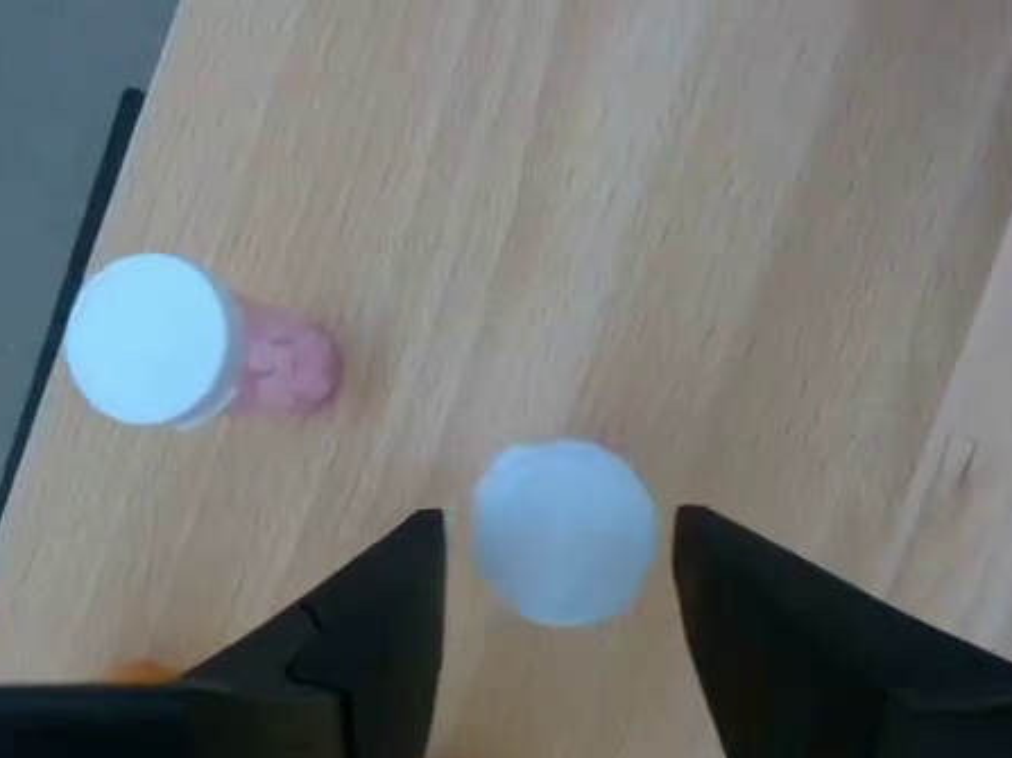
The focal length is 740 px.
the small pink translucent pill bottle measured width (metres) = 0.022
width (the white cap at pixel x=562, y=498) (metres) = 0.025
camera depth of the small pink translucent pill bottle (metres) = 0.109
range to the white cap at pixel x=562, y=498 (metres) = 0.103
